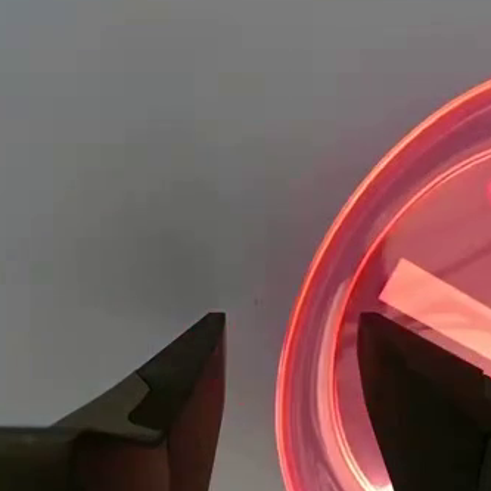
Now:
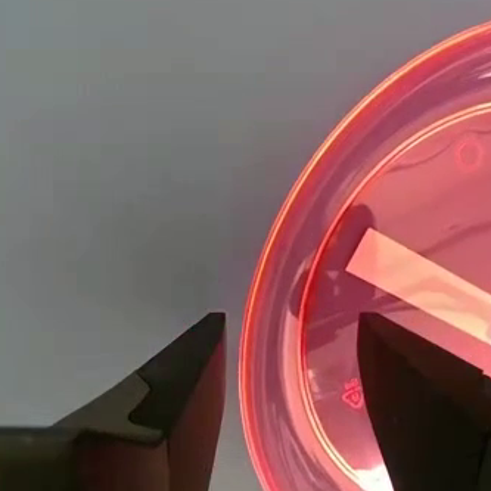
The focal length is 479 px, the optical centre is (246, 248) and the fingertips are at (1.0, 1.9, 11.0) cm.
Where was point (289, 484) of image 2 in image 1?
out of view
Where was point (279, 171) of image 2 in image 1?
[318, 196]
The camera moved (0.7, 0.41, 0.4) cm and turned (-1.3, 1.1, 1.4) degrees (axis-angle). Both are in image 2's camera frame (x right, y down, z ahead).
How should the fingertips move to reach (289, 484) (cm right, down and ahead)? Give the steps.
Same point in image 1: out of view, so can't triangulate
Estimated depth ~ 13.0 cm
Right of the camera = (x - centre x) * depth / focal length = (289 - 246) * 13.0 / 479 = 1.2 cm
Down from the camera = (y - centre y) * depth / focal length = (484 - 248) * 13.0 / 479 = 6.4 cm
From the fingertips = (right, down, depth) - fingertips = (1.2, 6.4, 13.0) - (1.0, 1.9, 11.0) = (0.2, 4.5, 2.0) cm
Between the fingers? no
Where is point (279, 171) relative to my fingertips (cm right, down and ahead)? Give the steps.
Same point in image 1: (318, 196)
Lens distortion: small
Corrected for the turn = (318, 196) rotated by (1.3, -1.1, -1.4) degrees = (307, 183)
Shift in x = 307 - 279 = 28 px
Pixels from centre = 307 - 246 = 61 px
Depth = (focal length * move right - pixels from centre * move ahead) / shift = (479 * 0.7 - 61 * 0.4) / 28 = (335.3 - 24.4) / 28 = 310.9 / 28 = 11.1 cm
Right of the camera = (x - centre x) * depth / focal length = (279 - 246) * 11.1 / 479 = 0.8 cm
Down from the camera = (y - centre y) * depth / focal length = (171 - 248) * 11.1 / 479 = -1.8 cm
From the fingertips = (right, down, depth) - fingertips = (0.8, -1.8, 11.1) - (1.0, 1.9, 11.0) = (-0.2, -3.7, 0.1) cm
Between the fingers? no
